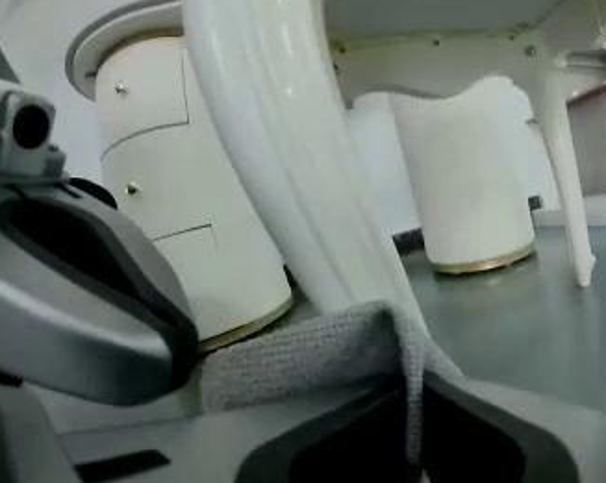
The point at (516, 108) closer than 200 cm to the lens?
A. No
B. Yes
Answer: B.
